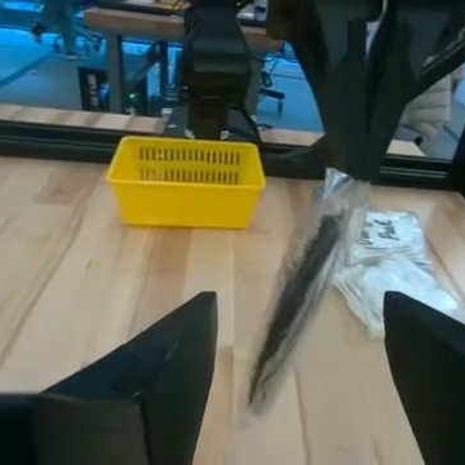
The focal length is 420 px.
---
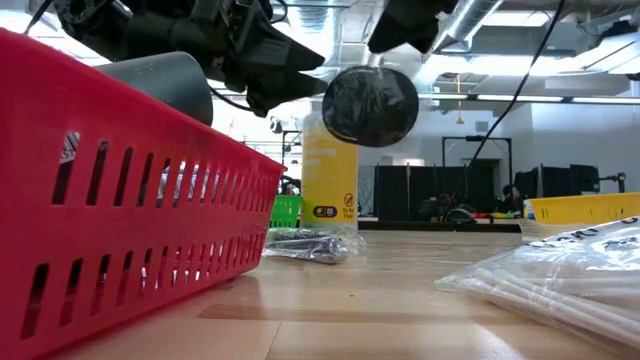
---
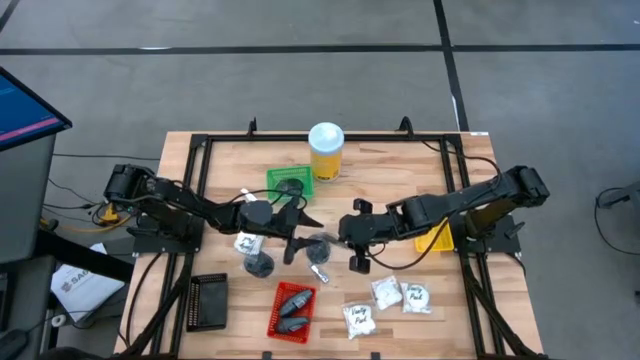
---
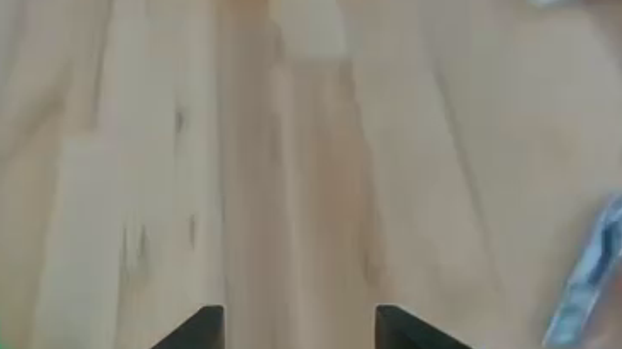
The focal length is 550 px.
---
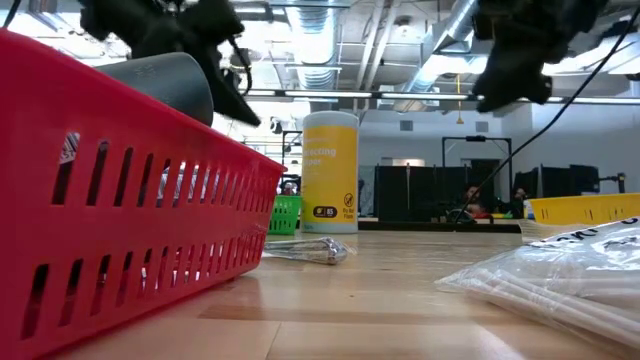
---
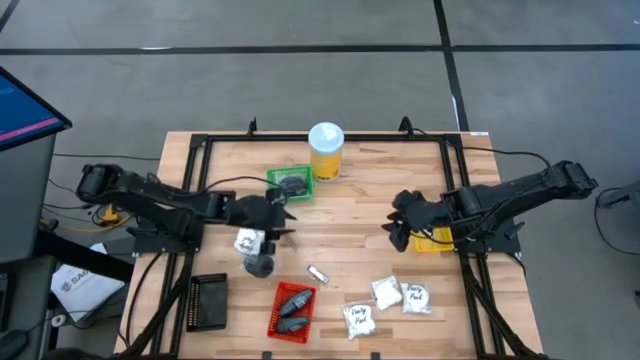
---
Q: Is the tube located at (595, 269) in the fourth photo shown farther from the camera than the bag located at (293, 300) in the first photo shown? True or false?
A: True.
